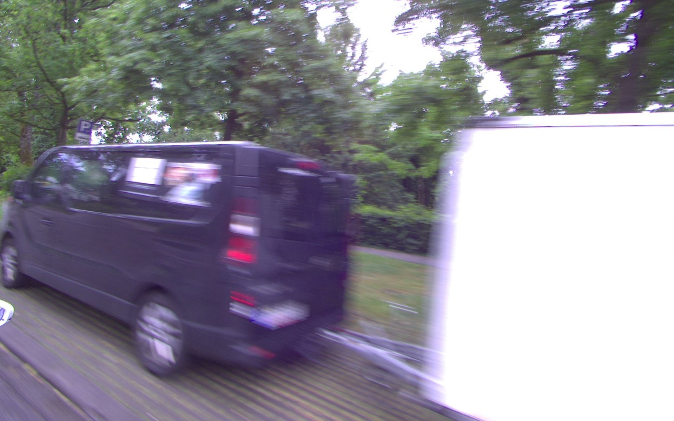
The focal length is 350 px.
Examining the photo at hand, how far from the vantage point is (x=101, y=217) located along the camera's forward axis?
3396 mm

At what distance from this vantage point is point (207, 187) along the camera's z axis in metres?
2.66

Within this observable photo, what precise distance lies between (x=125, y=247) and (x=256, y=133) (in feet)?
29.6

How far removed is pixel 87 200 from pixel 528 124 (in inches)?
167

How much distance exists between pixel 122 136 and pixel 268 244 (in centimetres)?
3330

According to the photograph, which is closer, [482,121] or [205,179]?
[482,121]

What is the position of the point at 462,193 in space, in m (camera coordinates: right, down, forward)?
(0.68, -0.14, 1.92)

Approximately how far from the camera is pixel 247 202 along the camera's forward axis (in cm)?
249

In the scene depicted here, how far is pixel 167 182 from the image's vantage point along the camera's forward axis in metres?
2.91

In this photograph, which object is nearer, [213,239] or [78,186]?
[213,239]

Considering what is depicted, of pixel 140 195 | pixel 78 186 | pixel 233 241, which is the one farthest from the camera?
pixel 78 186

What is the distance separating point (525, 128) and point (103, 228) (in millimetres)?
3630

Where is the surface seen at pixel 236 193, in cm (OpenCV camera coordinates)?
(-73, -19, 249)

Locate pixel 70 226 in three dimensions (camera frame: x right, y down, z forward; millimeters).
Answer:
(-2848, 65, 3673)

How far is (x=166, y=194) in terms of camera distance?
290 cm

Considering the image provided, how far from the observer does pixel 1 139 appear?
32.8 m

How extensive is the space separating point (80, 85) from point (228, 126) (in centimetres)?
373

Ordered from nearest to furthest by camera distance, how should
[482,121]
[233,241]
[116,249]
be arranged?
[482,121] → [233,241] → [116,249]

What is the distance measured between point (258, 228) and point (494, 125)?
169 cm

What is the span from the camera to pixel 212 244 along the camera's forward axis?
2543 millimetres

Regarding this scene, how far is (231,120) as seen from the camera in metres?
10.3

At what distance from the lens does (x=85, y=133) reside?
1083 centimetres

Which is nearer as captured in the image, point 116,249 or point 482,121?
point 482,121
